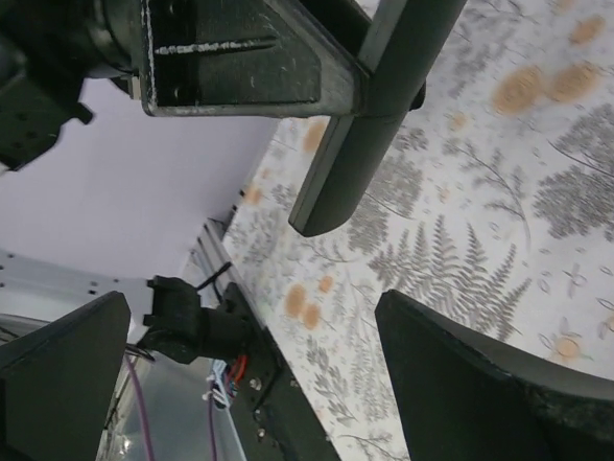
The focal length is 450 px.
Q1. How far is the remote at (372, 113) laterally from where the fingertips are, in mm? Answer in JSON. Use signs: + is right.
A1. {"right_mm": 39}

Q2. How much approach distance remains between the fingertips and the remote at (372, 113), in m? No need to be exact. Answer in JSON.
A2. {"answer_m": 0.04}

